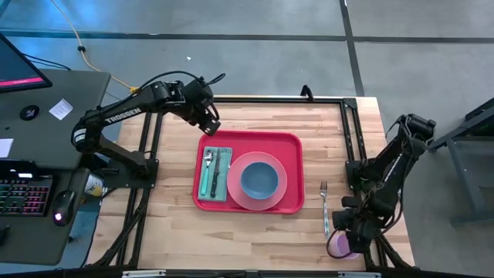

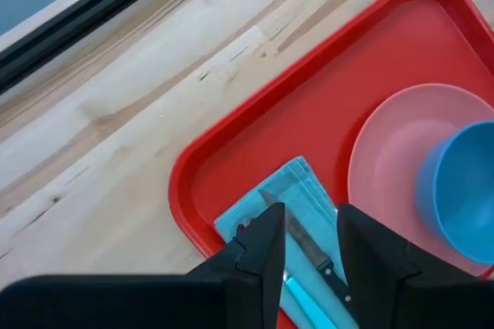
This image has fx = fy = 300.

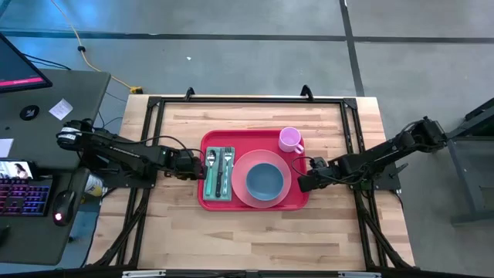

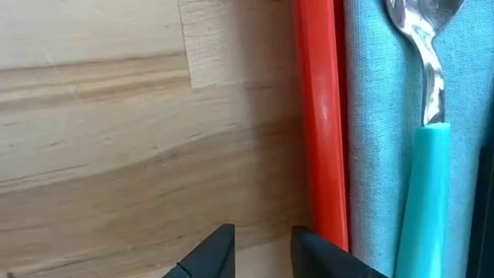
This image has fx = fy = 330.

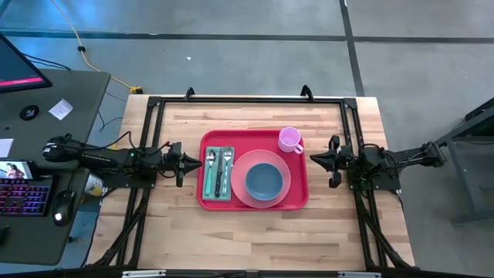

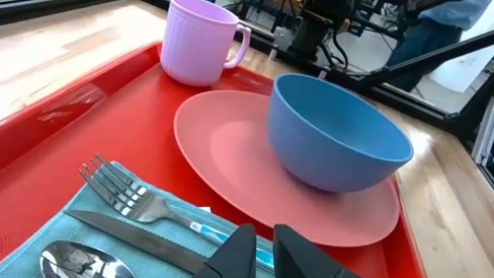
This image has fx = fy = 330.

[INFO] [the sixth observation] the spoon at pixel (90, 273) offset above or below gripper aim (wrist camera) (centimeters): 5.2 down
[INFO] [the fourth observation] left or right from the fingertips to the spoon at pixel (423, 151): right
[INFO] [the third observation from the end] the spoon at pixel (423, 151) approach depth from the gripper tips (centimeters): 1.0
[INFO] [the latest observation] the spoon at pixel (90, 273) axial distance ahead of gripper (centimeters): 5.6
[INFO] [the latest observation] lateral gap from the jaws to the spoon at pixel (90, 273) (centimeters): 9.2 left
